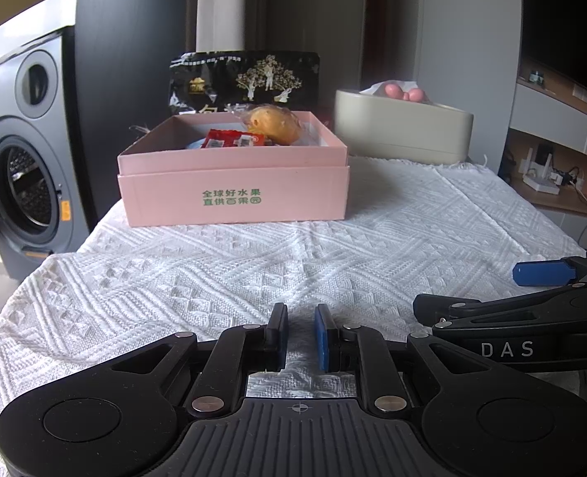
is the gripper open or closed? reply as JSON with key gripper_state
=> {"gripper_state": "open"}
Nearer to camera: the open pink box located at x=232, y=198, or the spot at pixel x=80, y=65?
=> The open pink box located at x=232, y=198
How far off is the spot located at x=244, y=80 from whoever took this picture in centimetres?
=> 43.3cm
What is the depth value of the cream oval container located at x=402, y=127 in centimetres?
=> 43.7cm
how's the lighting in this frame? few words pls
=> Fairly bright and even indoors
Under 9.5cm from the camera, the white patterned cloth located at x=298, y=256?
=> No
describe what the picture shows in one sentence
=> A black robot gripper faces a table covered with a white textured cloth, with a pink cardboard box of packaged items and a cream container on it, and a front-loading washing machine in the background.
